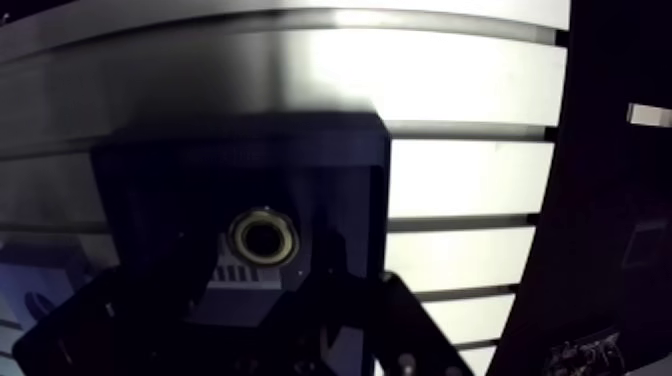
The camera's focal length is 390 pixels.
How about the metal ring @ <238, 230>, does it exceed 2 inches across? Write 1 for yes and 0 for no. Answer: 0
